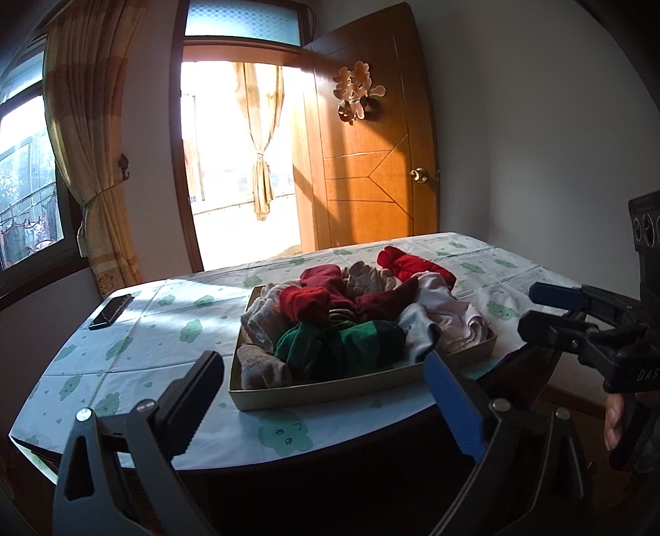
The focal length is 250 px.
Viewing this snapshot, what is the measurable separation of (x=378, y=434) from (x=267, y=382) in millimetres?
117

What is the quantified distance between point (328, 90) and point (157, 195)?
1384 millimetres

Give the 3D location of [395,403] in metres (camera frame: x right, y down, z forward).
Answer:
(0.074, 0.124, 0.222)

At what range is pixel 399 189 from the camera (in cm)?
133.6

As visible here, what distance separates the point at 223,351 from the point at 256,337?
66 millimetres

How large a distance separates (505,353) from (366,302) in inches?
7.89

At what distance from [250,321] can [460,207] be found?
4.016 ft

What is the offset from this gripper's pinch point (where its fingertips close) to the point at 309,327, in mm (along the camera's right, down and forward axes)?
(-11, 18, 138)

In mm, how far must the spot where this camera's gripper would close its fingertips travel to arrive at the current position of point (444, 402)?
70

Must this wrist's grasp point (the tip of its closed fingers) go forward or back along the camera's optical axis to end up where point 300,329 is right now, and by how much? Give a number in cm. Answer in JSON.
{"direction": "forward", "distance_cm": 13.4}

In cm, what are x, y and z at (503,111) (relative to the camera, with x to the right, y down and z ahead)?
(80.1, -72.8, 70.7)

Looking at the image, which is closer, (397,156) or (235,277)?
(235,277)

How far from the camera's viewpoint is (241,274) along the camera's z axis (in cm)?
64.6

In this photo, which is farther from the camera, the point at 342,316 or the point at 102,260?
the point at 102,260

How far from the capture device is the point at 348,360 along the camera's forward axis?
0.254 metres

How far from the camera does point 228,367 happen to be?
0.303m

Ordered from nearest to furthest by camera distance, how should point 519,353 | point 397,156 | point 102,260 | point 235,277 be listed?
point 519,353 → point 235,277 → point 102,260 → point 397,156

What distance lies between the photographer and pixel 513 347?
255 millimetres

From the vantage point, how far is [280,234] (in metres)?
3.210

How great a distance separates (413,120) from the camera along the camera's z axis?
3.669 feet

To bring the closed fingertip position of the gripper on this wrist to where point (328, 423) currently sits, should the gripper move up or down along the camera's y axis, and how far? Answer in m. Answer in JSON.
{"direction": "down", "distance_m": 0.101}

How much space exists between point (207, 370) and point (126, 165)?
1.215 meters

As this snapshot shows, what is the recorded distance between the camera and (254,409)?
0.233 meters

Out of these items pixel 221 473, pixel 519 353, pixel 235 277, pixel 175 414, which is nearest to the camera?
pixel 175 414

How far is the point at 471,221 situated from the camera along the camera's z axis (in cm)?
109.4

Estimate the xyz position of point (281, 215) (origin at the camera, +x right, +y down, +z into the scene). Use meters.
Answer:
(-0.499, -0.807, 3.208)
